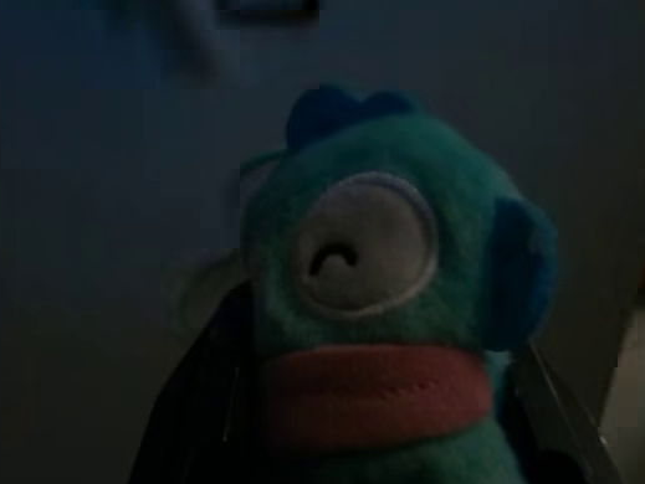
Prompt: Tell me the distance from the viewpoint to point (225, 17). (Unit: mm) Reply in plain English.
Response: The z-distance from the camera to point (225, 17) is 292 mm.

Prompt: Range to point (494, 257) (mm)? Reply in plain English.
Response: From where the picture was taken, point (494, 257) is about 74 mm away.

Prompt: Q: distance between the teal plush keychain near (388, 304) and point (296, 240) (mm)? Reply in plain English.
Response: The Euclidean distance from the teal plush keychain near (388, 304) to point (296, 240) measures 18 mm.

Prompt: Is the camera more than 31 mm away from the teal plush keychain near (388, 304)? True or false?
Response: True

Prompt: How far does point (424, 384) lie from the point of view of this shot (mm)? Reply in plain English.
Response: The depth of point (424, 384) is 68 mm.

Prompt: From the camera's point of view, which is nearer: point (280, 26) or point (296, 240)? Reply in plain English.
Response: In the comparison between point (280, 26) and point (296, 240), the closer to the camera is point (296, 240).

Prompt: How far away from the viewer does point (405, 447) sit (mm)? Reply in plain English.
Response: The estimated depth of point (405, 447) from the camera is 67 mm.

